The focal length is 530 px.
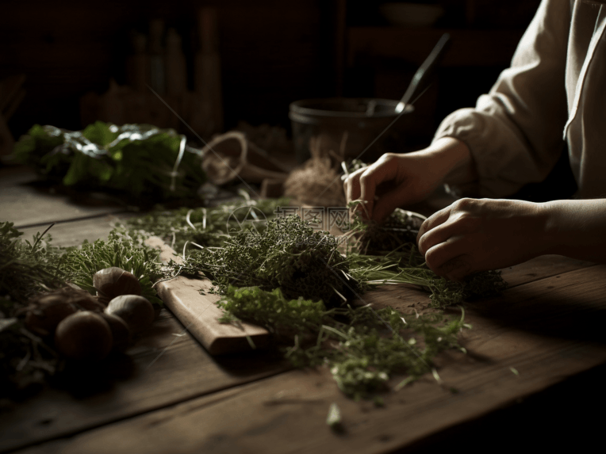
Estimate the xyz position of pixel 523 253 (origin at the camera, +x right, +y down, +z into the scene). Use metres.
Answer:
(0.36, 0.04, 0.88)

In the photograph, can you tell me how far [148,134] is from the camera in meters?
1.69

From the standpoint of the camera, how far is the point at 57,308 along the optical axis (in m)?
0.69

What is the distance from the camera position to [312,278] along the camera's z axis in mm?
853

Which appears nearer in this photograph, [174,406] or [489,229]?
[174,406]

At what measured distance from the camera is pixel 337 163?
1670mm

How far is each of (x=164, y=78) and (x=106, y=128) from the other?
708mm

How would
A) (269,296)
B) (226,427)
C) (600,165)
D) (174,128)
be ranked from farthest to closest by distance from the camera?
1. (174,128)
2. (600,165)
3. (269,296)
4. (226,427)

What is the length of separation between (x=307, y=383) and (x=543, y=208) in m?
0.50

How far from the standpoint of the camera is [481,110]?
1.38 m

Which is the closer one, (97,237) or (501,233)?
(501,233)

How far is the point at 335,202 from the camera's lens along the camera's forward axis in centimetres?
150

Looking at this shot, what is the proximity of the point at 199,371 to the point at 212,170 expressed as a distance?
4.08ft

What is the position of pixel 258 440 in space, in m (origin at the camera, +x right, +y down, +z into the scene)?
(-0.05, 0.22, 0.55)

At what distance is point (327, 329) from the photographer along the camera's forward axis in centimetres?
75

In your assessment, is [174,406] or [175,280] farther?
[175,280]

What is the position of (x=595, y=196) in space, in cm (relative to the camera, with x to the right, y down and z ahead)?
(68, -7, 125)

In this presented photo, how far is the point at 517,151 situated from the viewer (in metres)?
1.35

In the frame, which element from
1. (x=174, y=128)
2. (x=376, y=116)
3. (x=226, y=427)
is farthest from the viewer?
(x=174, y=128)

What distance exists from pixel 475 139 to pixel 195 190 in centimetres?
86

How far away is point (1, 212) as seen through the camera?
56.6 inches

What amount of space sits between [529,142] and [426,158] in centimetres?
37

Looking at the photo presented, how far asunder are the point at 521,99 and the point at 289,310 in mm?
945
